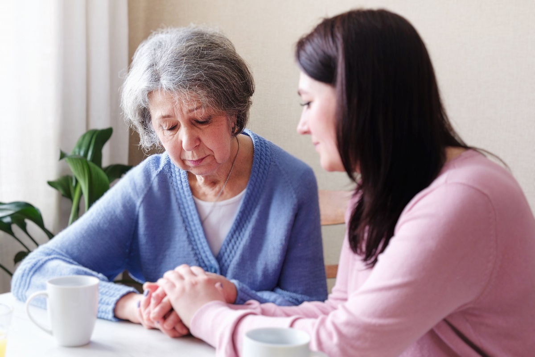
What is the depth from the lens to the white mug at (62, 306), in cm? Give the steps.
Edge pixels: (25, 309), (97, 309)
Real size parallel to the image plane ~ 11.7 cm
Apparent size = 97 - 25 = 72 px
Focal length ~ 540 px
Distance from the camera = focal length * real size / apparent size = 540 * 11.7 / 72 = 87.8 cm
